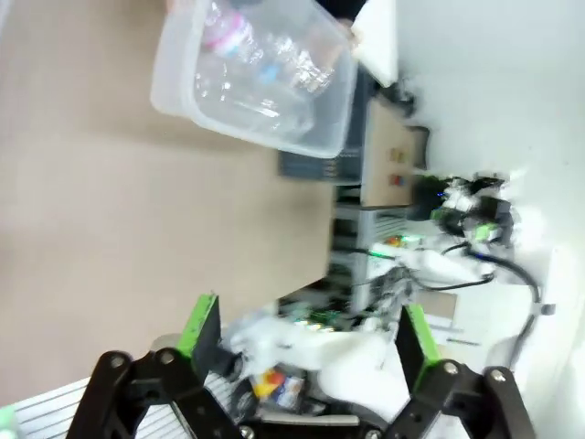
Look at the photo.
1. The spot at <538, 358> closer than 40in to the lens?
No
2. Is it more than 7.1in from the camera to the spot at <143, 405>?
No
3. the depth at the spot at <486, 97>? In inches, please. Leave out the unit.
91.6
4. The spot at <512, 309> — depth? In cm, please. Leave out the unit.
233.2
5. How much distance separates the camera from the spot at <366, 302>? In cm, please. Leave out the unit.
187.5
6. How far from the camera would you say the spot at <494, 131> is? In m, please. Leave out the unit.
2.332
